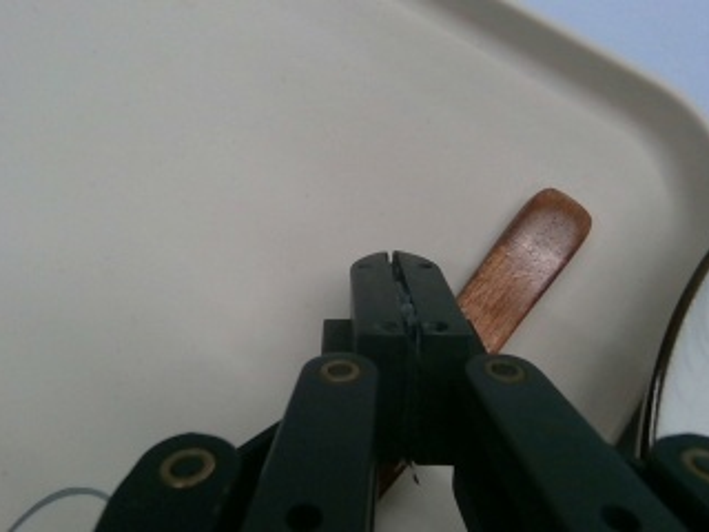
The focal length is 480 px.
Operator: Along the viewing direction, how far away is the dark red-brown wooden spoon near [526, 267]? A rough figure will do.
Robot: 114 millimeters
Operator: From where this photo was taken, how far away is pixel [652, 287]? A rough figure will do.
Robot: 117 millimeters
Operator: How far does the camera sit from pixel [435, 180]? A rough figure will do.
Robot: 129 millimeters
Operator: Camera distance of pixel [151, 329]? A rough figure will do.
Robot: 119 millimeters
Operator: what depth is pixel [173, 307] at
A rough figure will do.
Robot: 121 millimeters
Operator: Please tell me the depth of pixel [49, 244] as seen from the camera. A rough figure will do.
Robot: 127 millimeters
Operator: If I drew a straight line from the dark red-brown wooden spoon near [526, 267] to pixel [151, 329], how long would it be? A rough figure will do.
Robot: 92 millimeters
